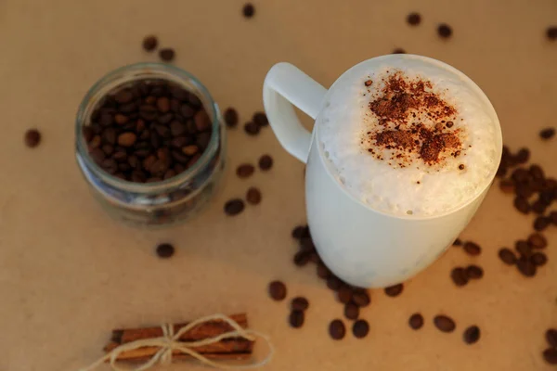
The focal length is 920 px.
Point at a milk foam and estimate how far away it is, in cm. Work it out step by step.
Location: (416, 175)
Opposite edges: (319, 114), (496, 170)
Span in pixels = √((496 - 319)² + (170 - 114)²) = 186 px
Actual span ≈ 8.2 cm
Depth = focal length · actual span / span in pixels = 920 · 8.2 / 186 = 40.6 cm
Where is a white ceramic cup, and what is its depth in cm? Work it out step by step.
Location: (344, 214)
Opposite edges: (268, 73), (419, 270)
Span in pixels = √((419 - 268)² + (270 - 73)²) = 248 px
Actual span ≈ 11.9 cm
Depth = focal length · actual span / span in pixels = 920 · 11.9 / 248 = 44.1 cm
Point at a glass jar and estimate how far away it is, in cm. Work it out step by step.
Location: (164, 191)
Opposite edges: (129, 67), (170, 223)
Span in pixels = √((170 - 129)² + (223 - 67)²) = 161 px
Actual span ≈ 8.9 cm
Depth = focal length · actual span / span in pixels = 920 · 8.9 / 161 = 50.9 cm
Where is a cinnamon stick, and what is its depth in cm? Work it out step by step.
Location: (188, 336)
Opposite edges: (112, 338), (246, 325)
Span in pixels = √((246 - 112)² + (338 - 325)²) = 135 px
Actual span ≈ 7.3 cm
Depth = focal length · actual span / span in pixels = 920 · 7.3 / 135 = 49.7 cm
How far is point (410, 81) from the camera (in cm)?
41.9
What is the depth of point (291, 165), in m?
0.542
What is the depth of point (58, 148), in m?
0.539
